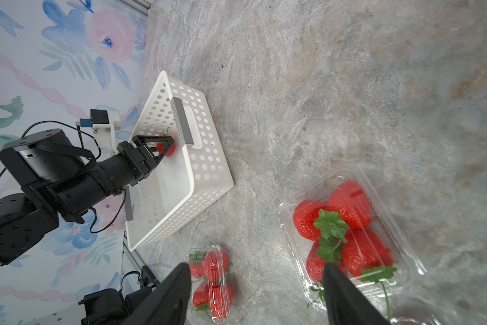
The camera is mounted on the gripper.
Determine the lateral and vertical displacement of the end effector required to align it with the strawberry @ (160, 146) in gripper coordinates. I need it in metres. Move 0.227 meters to the left and 0.071 meters down.
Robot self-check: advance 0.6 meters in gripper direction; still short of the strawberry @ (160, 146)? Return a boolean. false
